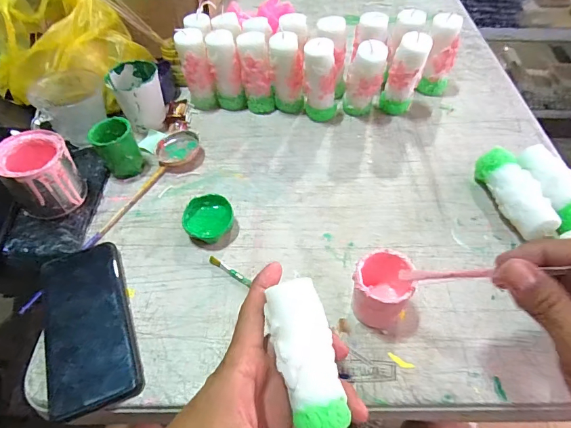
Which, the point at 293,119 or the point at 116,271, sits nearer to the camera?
the point at 116,271

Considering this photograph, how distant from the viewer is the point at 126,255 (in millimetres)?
428

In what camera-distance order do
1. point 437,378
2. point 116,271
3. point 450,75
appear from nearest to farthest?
point 437,378, point 116,271, point 450,75

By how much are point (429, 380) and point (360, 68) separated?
1.192ft

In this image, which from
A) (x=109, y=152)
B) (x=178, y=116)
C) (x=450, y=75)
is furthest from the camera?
(x=450, y=75)

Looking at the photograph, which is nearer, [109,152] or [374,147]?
[109,152]

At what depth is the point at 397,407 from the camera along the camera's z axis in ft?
1.080

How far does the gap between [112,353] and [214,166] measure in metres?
0.257

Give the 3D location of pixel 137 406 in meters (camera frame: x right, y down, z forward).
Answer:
(-0.129, 0.167, 0.337)

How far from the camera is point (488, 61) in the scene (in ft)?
2.167

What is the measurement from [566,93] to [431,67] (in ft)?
4.734

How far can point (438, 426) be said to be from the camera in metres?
0.526

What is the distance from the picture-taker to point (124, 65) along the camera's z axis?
536 mm

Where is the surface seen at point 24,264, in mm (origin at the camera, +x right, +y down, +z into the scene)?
(-284, 55, 422)

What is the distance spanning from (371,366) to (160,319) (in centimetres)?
20.4

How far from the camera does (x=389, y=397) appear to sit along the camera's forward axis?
1.094 ft

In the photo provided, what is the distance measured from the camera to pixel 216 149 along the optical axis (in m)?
0.534

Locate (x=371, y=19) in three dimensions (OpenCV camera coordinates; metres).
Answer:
(0.115, -0.261, 0.523)

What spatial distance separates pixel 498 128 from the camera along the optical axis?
1.759 ft

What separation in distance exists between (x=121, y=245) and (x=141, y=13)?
369 mm

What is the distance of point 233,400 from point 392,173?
1.111 feet

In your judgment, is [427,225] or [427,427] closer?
[427,225]

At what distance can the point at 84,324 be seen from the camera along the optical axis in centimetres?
36.7
